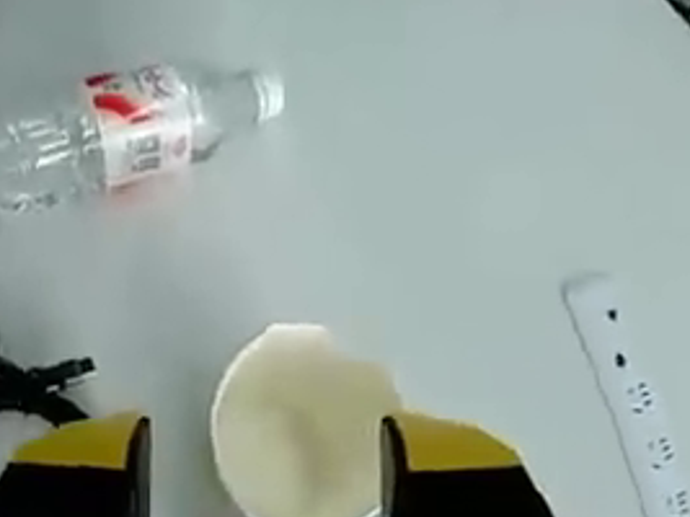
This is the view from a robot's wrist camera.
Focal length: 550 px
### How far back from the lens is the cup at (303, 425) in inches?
Estimated at 7.4 inches.

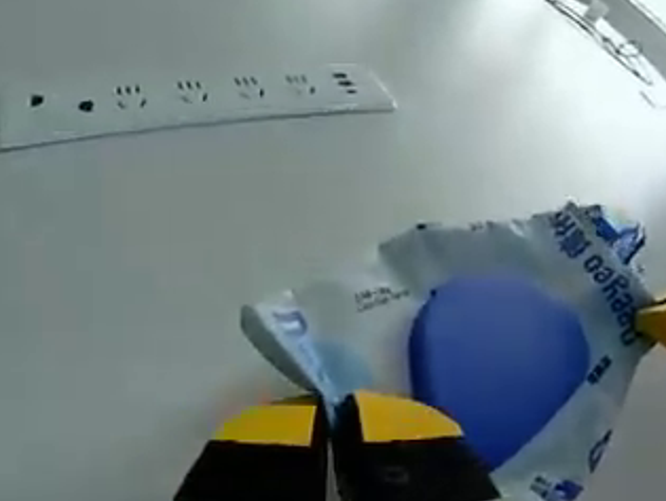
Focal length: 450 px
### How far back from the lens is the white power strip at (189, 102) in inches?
Estimated at 10.3 inches.

